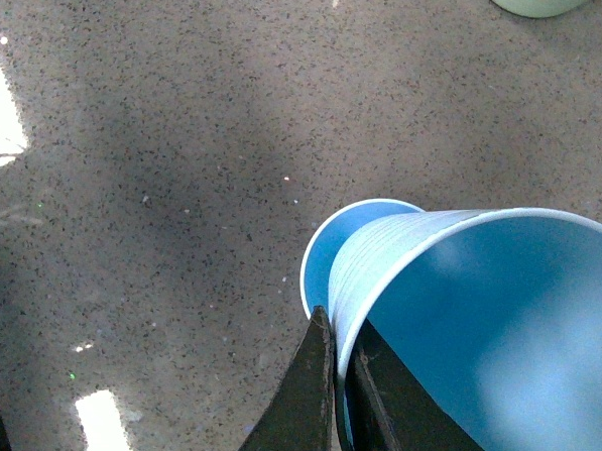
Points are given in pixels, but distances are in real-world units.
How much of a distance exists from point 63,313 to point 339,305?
0.209m

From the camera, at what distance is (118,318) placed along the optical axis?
0.796 feet

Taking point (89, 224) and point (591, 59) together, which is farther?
point (591, 59)

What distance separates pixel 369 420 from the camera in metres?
0.072

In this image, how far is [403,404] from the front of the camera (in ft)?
0.217

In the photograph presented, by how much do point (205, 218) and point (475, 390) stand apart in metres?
0.181

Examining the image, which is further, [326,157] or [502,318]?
[326,157]

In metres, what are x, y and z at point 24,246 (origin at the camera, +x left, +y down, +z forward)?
(0.169, 0.013, 0.244)

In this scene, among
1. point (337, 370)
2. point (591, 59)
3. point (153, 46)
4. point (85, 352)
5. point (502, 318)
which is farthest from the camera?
point (591, 59)

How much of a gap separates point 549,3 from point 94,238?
34.7 centimetres

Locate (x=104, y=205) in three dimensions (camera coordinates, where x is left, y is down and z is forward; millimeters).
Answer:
(124, -13, 252)

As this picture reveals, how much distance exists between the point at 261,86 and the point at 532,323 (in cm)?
21.7

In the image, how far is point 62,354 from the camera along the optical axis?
23.7 cm

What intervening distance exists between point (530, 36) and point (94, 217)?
1.099ft

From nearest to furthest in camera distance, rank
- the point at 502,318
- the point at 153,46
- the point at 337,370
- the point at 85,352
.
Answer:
the point at 337,370 → the point at 502,318 → the point at 85,352 → the point at 153,46

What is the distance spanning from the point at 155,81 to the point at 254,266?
0.459 feet

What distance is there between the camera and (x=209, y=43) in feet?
0.897

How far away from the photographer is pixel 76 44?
0.265 metres

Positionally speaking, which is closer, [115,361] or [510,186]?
[115,361]

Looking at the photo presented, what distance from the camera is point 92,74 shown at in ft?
0.864

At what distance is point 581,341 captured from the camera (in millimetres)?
113

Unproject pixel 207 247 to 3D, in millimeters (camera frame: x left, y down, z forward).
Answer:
(59, 14, 253)

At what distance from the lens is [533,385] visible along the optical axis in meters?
0.122
